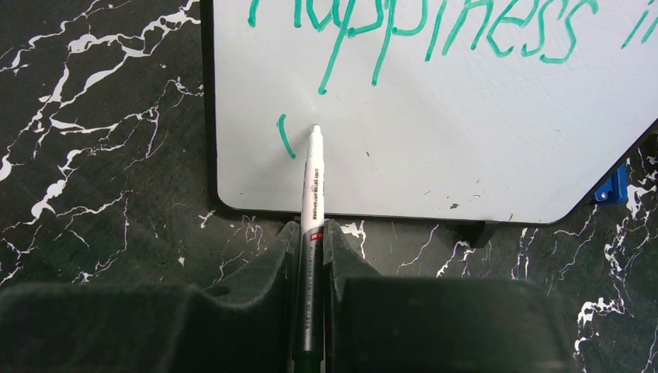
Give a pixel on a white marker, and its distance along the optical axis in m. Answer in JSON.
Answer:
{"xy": [312, 186], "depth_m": 0.156}

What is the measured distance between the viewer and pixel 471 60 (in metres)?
0.183

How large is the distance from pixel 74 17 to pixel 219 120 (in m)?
0.172

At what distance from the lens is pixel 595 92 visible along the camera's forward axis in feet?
0.671

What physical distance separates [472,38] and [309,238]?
135 millimetres

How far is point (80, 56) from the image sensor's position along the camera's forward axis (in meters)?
0.247

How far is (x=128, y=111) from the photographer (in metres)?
0.250

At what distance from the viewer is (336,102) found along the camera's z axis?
19.0 centimetres

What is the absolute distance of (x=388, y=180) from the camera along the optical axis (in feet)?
0.775

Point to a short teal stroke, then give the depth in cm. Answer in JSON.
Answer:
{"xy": [287, 144], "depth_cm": 20.4}

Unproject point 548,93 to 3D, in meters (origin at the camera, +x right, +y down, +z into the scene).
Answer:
(0.133, -0.058, 0.202)

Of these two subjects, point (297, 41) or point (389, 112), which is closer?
point (297, 41)

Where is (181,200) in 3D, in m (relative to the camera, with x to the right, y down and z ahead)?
(-0.110, 0.008, 0.249)

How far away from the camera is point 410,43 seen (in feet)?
0.565

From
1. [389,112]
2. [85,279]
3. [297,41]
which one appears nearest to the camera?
[297,41]

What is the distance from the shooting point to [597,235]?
1.151 feet

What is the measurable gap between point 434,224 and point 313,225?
7.51 inches

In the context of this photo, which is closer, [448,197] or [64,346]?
[64,346]

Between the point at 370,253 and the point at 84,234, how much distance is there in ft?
0.691

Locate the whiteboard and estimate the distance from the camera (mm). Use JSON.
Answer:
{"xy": [465, 140], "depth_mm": 220}
